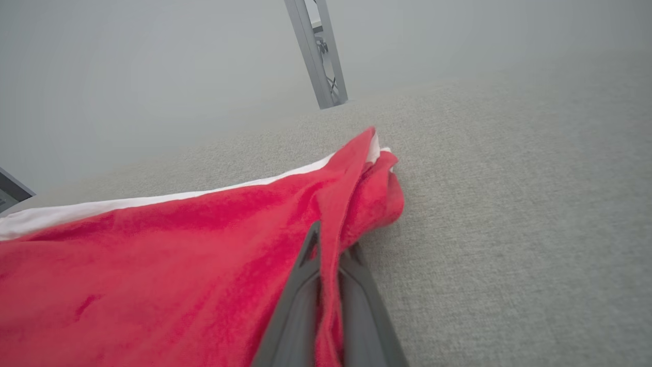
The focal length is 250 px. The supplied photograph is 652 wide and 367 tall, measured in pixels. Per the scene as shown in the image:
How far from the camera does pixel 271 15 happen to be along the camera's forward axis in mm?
513

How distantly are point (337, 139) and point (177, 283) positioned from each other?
0.17 meters

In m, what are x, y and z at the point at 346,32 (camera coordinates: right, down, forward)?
(0.040, -0.302, 0.531)

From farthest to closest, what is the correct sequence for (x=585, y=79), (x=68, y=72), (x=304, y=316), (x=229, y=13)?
1. (x=68, y=72)
2. (x=229, y=13)
3. (x=585, y=79)
4. (x=304, y=316)

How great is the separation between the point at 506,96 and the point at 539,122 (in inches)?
2.00

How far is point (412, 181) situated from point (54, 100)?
0.88m

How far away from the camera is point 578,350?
8.2cm

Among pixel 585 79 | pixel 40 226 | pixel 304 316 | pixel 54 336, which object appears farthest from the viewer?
pixel 585 79

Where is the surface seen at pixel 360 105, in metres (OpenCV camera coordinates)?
(0.039, -0.089, 0.300)

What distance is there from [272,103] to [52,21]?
1.545 ft

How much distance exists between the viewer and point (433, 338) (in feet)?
0.32

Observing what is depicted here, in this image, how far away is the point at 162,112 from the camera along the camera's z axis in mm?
635

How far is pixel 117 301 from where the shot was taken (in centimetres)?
13.1

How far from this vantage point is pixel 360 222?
0.356 feet

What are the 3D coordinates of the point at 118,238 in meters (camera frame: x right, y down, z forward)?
(-0.143, 0.038, 0.171)

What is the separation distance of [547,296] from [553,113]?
157mm

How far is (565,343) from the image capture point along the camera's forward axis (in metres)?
0.09

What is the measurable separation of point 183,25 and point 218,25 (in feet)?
0.24

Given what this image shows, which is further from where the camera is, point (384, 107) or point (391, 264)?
point (384, 107)

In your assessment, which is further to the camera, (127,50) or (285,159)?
(127,50)

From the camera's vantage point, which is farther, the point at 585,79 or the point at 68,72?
the point at 68,72

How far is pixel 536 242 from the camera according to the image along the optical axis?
117mm

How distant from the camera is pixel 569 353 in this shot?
82mm
